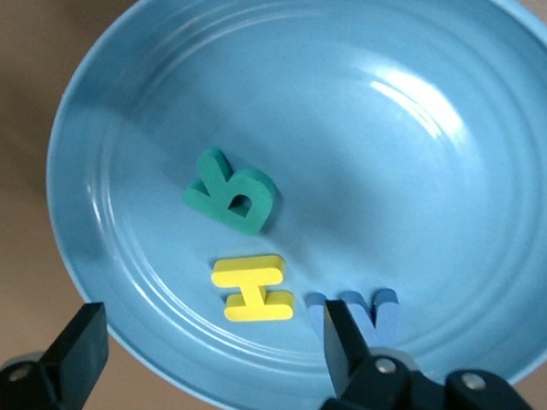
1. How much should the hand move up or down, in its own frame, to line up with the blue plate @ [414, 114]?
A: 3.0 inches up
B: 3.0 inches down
A
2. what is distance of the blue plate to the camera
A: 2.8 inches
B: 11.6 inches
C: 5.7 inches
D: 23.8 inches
C
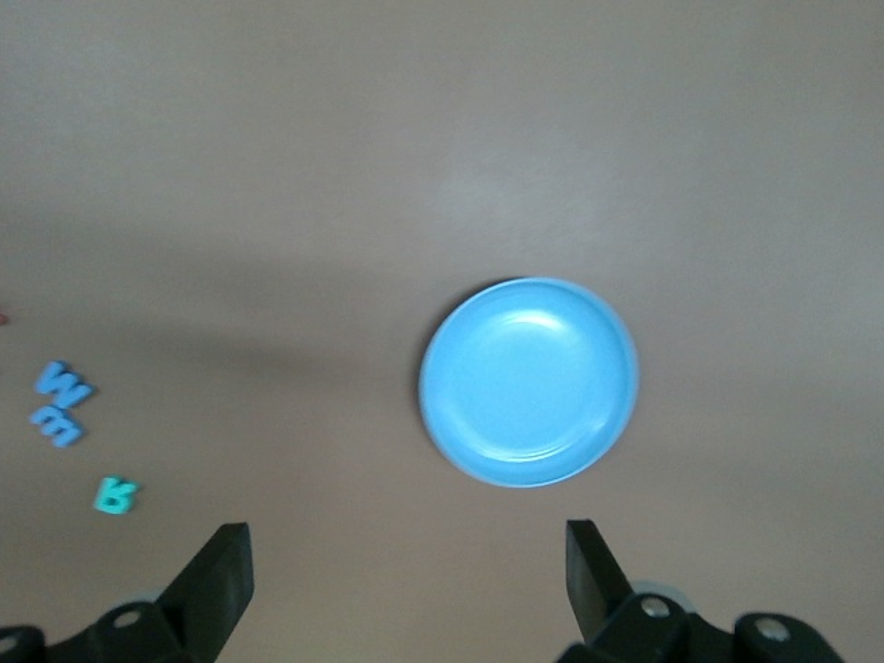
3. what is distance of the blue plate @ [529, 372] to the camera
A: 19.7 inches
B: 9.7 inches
A
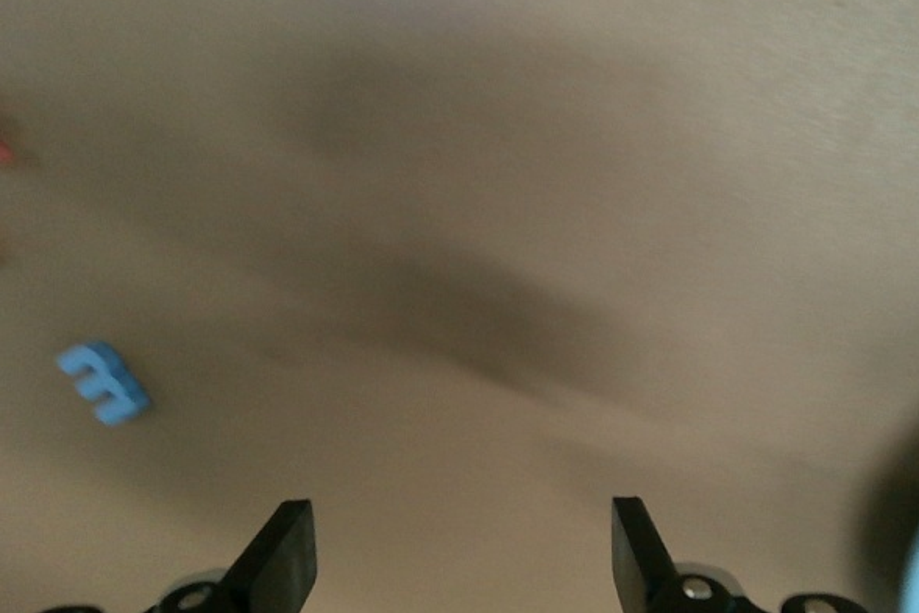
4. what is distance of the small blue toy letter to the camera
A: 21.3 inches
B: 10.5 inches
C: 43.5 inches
B
